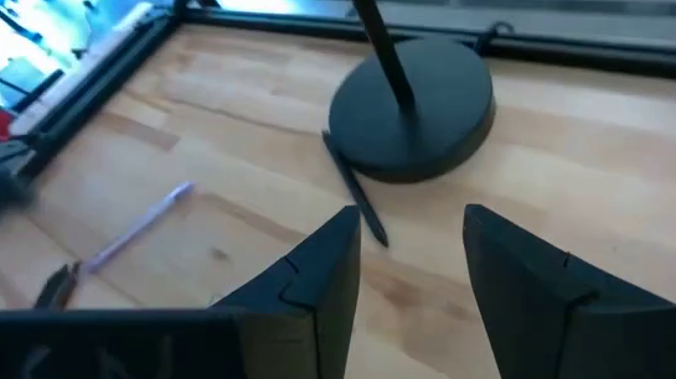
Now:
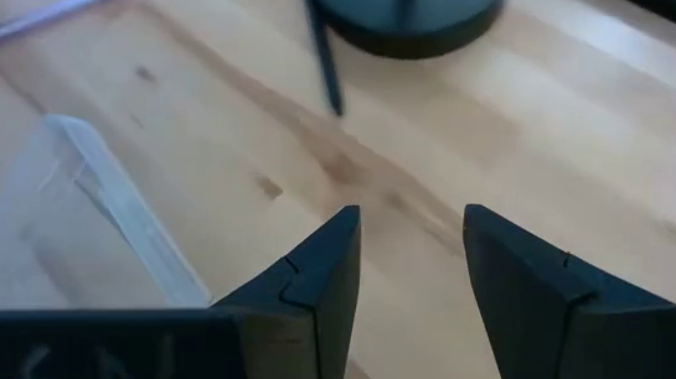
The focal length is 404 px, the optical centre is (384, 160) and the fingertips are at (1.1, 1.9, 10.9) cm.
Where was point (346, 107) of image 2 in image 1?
[389, 237]
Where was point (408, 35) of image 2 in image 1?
[422, 158]
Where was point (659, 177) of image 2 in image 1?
out of view
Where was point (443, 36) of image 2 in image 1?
[454, 150]
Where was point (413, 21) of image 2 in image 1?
[423, 145]
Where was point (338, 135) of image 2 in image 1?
[389, 264]
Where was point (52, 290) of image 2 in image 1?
out of view
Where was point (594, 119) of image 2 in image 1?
[611, 184]
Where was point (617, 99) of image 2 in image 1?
[624, 160]
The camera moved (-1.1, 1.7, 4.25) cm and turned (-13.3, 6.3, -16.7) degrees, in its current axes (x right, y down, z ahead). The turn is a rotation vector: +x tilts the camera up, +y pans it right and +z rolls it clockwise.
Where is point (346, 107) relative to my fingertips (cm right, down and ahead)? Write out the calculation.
Same point in image 1: (389, 237)
Lens distortion: small
With the camera's turn undone = (389, 237) rotated by (13.3, -6.3, 16.7) degrees = (337, 135)
Parallax in y = 135 - 107 = 28 px
Pixels from centre = 135 - 160 = -25 px
Depth = (focal length · move down - pixels from centre · move ahead) / parallax = (404 · 1.7 - (-25) · 4.25) / 28 = (686.8 - (-106.25)) / 28 = 793.05 / 28 = 28.3 cm
Right of the camera = (x - centre x) · depth / focal length = (346 - 384) · 28.3 / 404 = -2.7 cm
Down from the camera = (y - centre y) · depth / focal length = (107 - 160) · 28.3 / 404 = -3.7 cm
From the fingertips = (right, down, depth) - fingertips = (-2.7, -3.7, 28.3) - (1.1, 1.9, 10.9) = (-3.8, -5.6, 17.4) cm
Between the fingers? no
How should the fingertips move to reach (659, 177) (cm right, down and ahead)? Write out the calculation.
Same point in image 1: out of view, so can't triangulate
Estimated depth ≈ 24.9 cm
Right of the camera ≈ 17.2 cm
Down from the camera ≈ 1.1 cm
From the fingertips = (right, down, depth) - fingertips = (17.2, 1.1, 24.9) - (1.1, 1.9, 10.9) = (16.1, -0.8, 14.0) cm
Between the fingers? no
